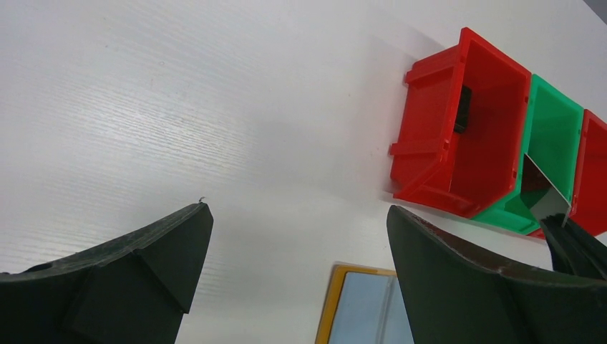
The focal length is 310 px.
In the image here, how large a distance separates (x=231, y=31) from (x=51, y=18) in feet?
0.436

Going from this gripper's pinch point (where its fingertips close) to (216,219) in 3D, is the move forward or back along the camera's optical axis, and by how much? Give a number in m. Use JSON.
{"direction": "forward", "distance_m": 0.128}

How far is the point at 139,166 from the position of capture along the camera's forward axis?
0.824 feet

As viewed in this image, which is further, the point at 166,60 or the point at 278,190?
the point at 278,190

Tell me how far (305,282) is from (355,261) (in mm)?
63

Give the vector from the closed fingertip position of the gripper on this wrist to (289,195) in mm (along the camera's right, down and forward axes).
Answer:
(-13, 3, 159)

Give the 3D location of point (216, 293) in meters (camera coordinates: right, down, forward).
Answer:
(-0.082, 0.106, 0.278)

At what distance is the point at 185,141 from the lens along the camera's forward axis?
0.872 ft

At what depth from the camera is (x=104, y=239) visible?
24.1 centimetres

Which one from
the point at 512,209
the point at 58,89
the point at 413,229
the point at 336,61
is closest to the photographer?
the point at 413,229

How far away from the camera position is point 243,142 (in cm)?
28.8

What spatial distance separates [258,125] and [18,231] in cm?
19.7

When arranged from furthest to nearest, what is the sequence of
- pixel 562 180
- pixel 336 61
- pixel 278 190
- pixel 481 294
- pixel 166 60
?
pixel 562 180 → pixel 336 61 → pixel 278 190 → pixel 166 60 → pixel 481 294

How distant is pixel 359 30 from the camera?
34.5 cm

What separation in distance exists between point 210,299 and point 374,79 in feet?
0.929

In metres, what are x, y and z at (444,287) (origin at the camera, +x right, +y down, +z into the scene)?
(0.038, 0.030, 0.085)

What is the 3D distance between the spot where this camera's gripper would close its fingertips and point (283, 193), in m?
0.157

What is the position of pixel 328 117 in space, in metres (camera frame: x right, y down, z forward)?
(0.021, -0.062, 0.327)

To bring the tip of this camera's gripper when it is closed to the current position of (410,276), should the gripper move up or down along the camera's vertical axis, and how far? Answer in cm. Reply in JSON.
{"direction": "down", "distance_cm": 2.1}

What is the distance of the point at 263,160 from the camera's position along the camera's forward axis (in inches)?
11.67

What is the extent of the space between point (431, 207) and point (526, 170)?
11.4 centimetres

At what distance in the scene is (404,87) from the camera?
0.373m

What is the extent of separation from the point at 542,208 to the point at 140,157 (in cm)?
38.5

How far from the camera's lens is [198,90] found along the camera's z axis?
271mm

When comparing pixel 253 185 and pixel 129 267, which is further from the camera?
pixel 253 185

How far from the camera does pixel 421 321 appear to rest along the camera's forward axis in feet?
0.336

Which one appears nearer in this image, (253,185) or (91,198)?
(91,198)
